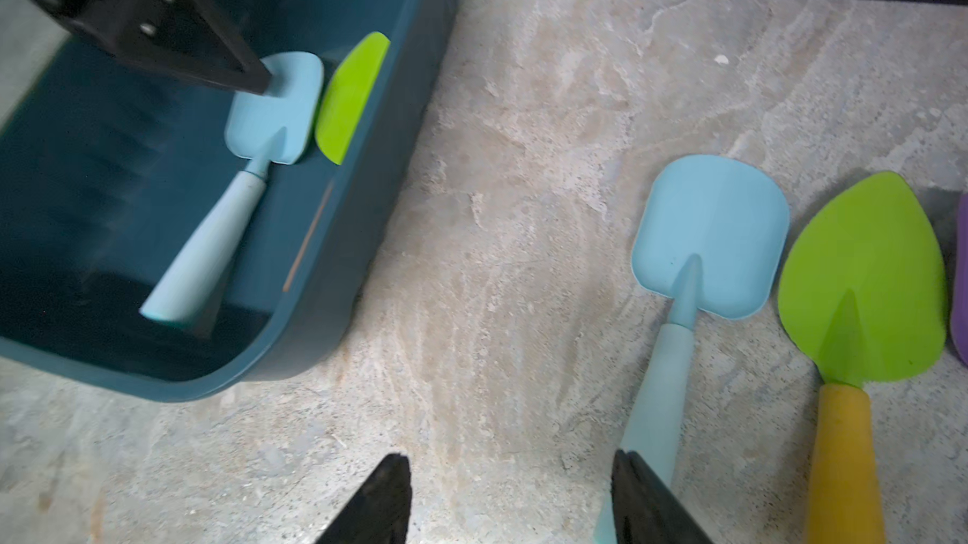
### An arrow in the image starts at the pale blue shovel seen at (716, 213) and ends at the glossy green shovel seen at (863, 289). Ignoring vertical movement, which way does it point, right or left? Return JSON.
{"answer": "right"}

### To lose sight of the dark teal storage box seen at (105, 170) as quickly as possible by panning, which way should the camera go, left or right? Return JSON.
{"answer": "right"}

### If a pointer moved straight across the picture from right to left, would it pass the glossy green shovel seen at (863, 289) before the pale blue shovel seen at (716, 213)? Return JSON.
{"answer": "yes"}

